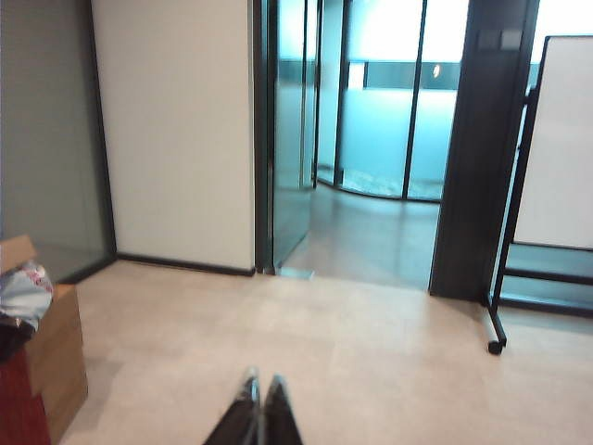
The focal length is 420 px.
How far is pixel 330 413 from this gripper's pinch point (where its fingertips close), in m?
1.563

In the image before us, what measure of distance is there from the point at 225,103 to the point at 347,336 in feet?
4.608

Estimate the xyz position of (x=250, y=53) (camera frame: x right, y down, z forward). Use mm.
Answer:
(-285, -903, 2237)

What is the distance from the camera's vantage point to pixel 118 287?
8.031ft

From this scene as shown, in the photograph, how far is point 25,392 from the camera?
1224 millimetres

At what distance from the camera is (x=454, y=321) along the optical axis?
2182mm

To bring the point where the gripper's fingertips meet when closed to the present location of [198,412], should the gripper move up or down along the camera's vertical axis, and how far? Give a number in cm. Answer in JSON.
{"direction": "down", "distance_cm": 63.5}

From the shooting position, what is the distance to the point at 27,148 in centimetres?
208.5

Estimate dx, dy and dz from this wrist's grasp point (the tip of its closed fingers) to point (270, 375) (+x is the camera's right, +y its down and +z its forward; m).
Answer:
(-0.131, 0.579, 1.623)

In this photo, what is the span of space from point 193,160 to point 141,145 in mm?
345

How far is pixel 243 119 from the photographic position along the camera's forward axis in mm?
2341

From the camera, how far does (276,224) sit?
8.731ft

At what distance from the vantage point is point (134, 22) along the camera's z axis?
232.1cm

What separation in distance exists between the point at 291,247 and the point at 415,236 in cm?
108.2

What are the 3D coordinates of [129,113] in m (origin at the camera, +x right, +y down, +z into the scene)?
(-1.036, -0.651, 2.499)

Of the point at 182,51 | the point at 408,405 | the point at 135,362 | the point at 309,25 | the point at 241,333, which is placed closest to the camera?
the point at 408,405

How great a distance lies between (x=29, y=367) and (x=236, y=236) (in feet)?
4.823

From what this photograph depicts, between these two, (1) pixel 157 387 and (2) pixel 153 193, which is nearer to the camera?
(1) pixel 157 387

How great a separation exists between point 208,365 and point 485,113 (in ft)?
5.752

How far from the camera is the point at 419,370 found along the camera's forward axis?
69.75 inches

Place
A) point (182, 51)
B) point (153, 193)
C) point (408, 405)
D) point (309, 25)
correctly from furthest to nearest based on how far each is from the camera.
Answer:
point (309, 25)
point (153, 193)
point (182, 51)
point (408, 405)

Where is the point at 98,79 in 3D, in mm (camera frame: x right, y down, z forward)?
(-1214, -852, 2496)

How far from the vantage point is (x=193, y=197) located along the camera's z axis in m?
2.565

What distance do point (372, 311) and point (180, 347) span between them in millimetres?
987

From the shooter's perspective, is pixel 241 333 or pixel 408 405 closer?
pixel 408 405

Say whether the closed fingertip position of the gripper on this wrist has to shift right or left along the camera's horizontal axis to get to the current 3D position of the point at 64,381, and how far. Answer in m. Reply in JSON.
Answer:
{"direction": "left", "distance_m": 0.781}

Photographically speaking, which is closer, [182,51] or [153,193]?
[182,51]
